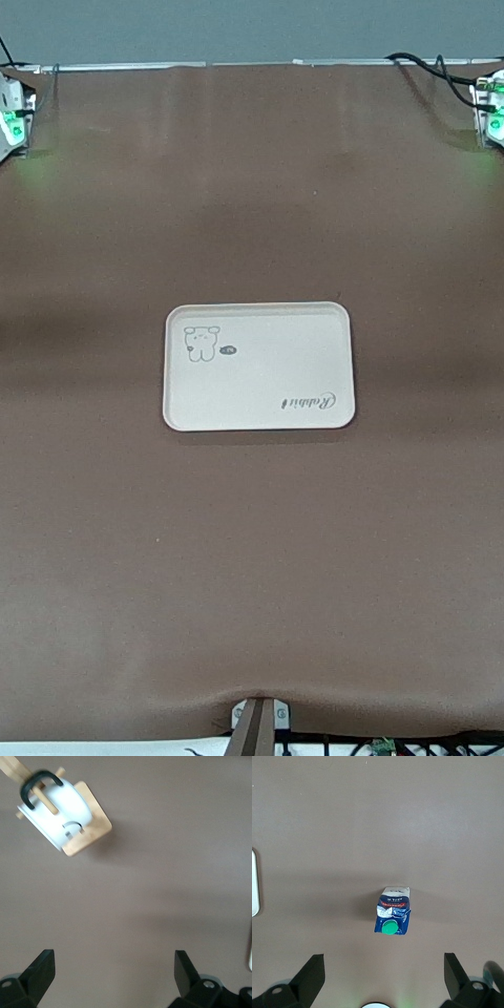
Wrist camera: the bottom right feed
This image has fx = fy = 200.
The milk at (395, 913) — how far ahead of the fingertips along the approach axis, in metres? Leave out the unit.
0.259

